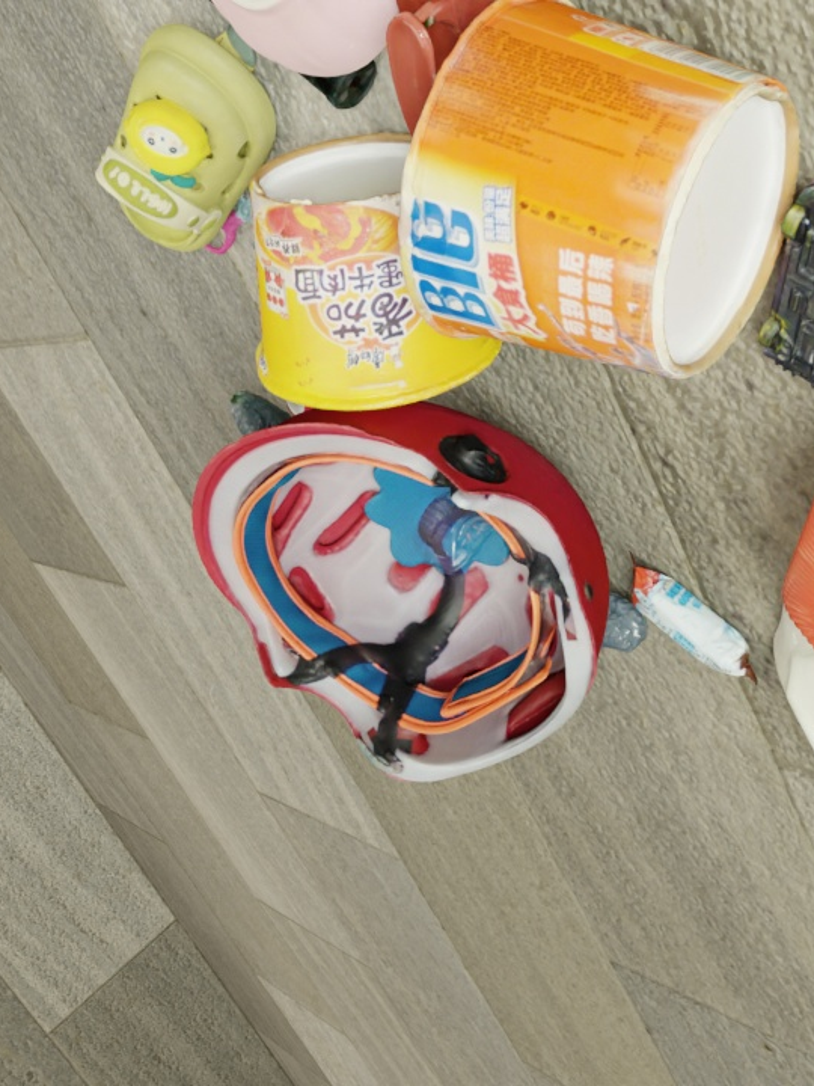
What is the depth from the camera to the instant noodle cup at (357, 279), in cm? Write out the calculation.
Opposite edges: (374, 134), (374, 409)
Physical size across the view ~ 14.8 cm
Size in the image = 409 - 134 = 275 px
Focal length ~ 1380 px
Depth = focal length * physical size / size in the image = 1380 * 14.8 / 275 = 74.3 cm
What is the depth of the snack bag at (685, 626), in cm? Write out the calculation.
Opposite edges: (632, 577), (756, 677)
Physical size across the view ~ 9.3 cm
Size in the image = sqrt((756 - 632)**2 + (677 - 577)**2) = 159 px
Depth = focal length * physical size / size in the image = 1380 * 9.3 / 159 = 80.7 cm
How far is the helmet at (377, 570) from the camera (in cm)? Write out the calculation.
Opposite edges: (198, 554), (605, 554)
Physical size across the view ~ 23.5 cm
Size in the image = 605 - 198 = 407 px
Depth = focal length * physical size / size in the image = 1380 * 23.5 / 407 = 79.7 cm
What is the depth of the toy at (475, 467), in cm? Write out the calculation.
Opposite edges: (233, 393), (645, 632)
Physical size across the view ~ 32.7 cm
Size in the image = sqrt((645 - 233)**2 + (632 - 393)**2) = 476 px
Depth = focal length * physical size / size in the image = 1380 * 32.7 / 476 = 94.8 cm
